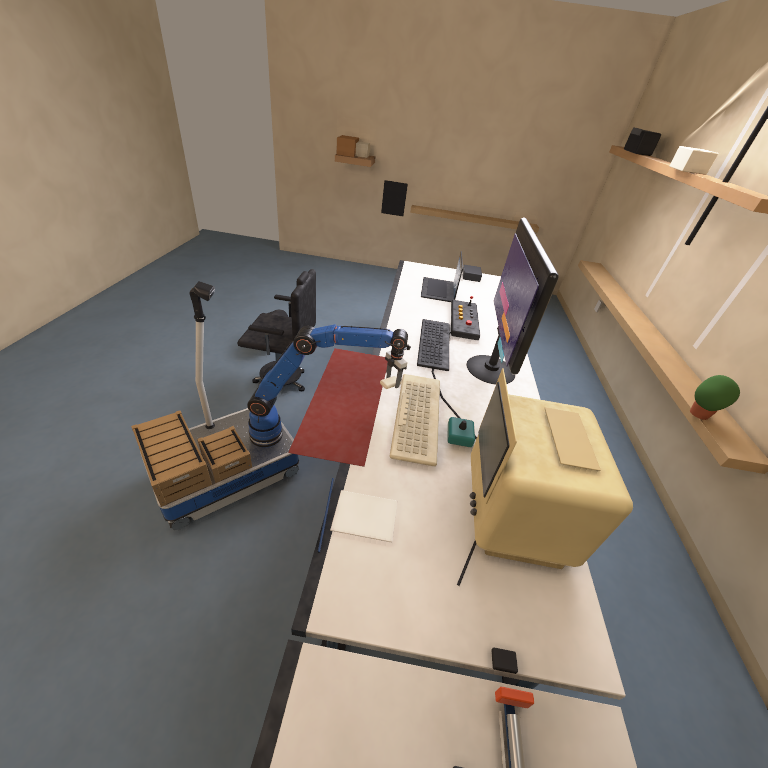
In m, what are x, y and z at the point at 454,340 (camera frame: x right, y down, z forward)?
(0.531, -0.327, 2.853)

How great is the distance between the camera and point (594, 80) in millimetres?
4124

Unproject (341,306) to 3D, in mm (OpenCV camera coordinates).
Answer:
(-517, -944, 4614)

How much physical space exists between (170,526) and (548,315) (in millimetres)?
4800

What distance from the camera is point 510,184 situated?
483.6 centimetres

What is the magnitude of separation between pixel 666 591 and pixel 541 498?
1798 millimetres

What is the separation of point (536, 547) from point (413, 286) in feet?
8.55

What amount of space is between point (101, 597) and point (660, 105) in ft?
19.57

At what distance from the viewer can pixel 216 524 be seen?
230.1cm

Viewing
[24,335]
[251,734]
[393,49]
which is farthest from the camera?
[393,49]

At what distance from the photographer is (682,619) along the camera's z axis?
2.17 metres

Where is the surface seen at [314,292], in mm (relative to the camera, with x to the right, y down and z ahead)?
(-552, -727, 3009)

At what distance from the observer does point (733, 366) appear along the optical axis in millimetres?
2410

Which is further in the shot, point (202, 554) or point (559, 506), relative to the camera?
point (202, 554)

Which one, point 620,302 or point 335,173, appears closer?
point 620,302

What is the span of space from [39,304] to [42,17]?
7.823 ft

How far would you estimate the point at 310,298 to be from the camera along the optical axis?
9.591 feet

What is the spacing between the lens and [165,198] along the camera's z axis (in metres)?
5.02

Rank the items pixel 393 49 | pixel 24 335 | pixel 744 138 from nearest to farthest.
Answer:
pixel 744 138 < pixel 24 335 < pixel 393 49

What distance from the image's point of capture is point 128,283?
14.659 feet

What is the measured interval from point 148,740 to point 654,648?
2.47 m

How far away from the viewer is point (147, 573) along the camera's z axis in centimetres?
204.5

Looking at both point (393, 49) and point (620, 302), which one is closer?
point (620, 302)
